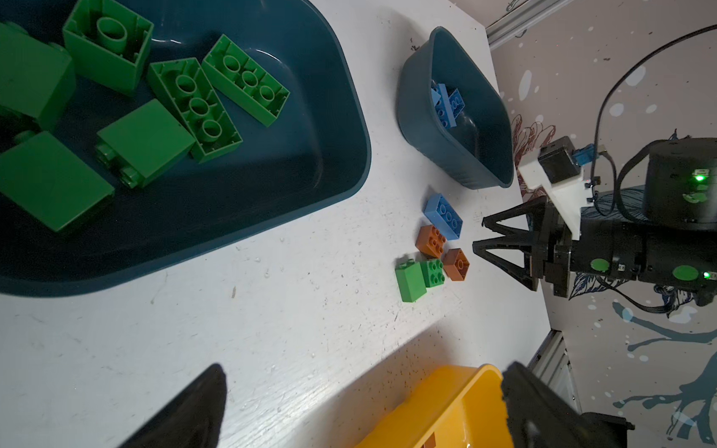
Operator: quick q: the point at column 570, row 338 under 120 cm from the cam? Write 1 for yes and 0 for no.
Robot: 1
Operator: Straight-line distance, the point at column 472, row 433 to the point at column 651, row 304? (in cm)
Robot: about 49.7 cm
Operator: camera to the point at column 334, row 159 distance pls
(in cm)
Robot: about 27.9 cm
Operator: Has the point at column 333, row 408 got more than 50 cm of space between it and the camera? Write 1 for yes and 0 for no.
Robot: 0
